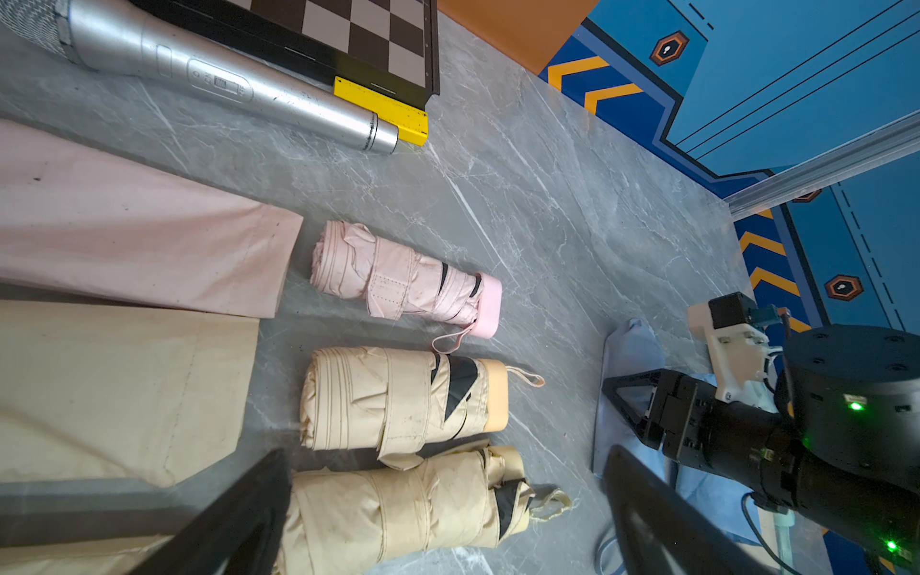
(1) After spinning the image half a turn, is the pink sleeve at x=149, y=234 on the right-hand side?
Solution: yes
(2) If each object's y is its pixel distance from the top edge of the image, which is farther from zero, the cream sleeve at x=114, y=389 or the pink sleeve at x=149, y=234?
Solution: the cream sleeve
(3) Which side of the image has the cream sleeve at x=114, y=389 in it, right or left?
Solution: left
